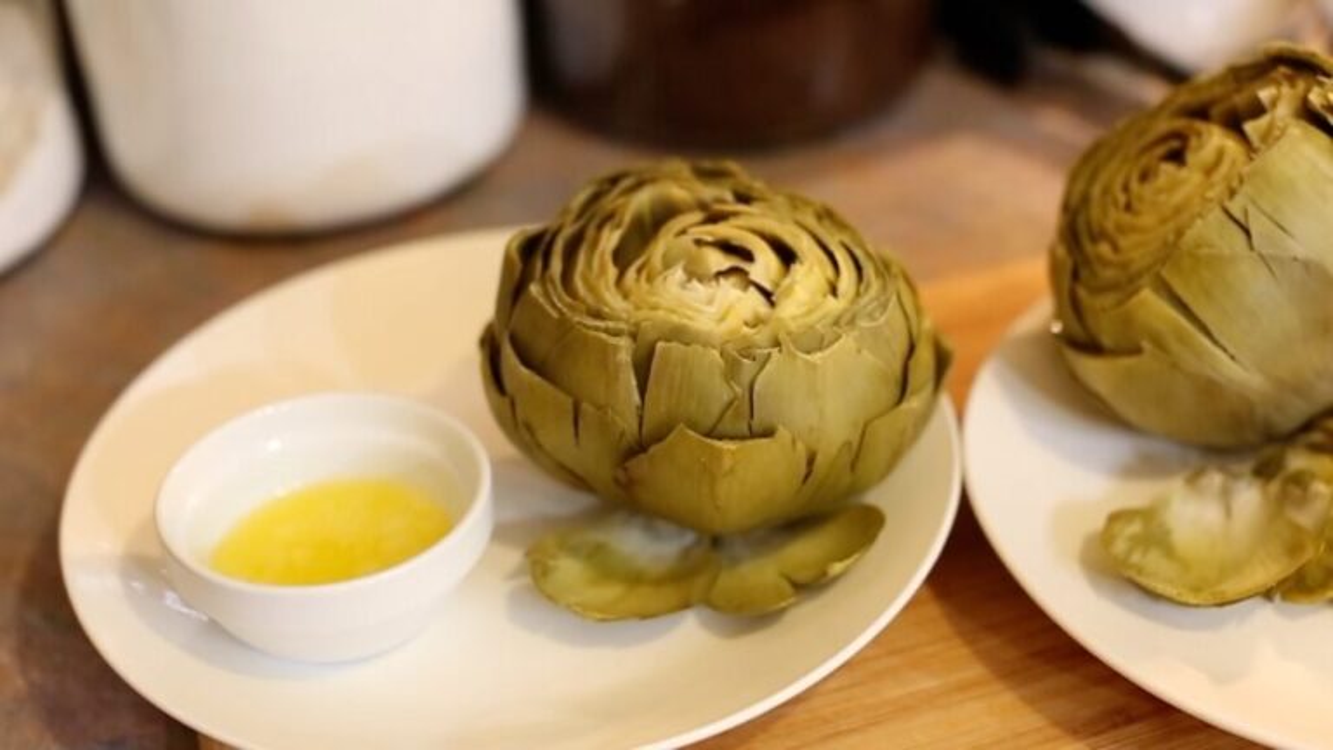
How long is the melted butter seen at [330, 532] please, in mm? Roughly is fine.
=> roughly 55 mm
Measure the bowl rim seen at [354, 582] for me, longest side. Use mm. Roughly is fine.
=> roughly 77 mm
Depth of the green artichoke seen at [707, 388] from the viewer, in mm? Roughly is fine.
=> roughly 586 mm
Is the width of the small white bowl above 100 mm? Yes or no?
=> no
width check, the green artichoke seen at [707, 388] vs 73 mm: is it wider
Yes or no?
=> yes
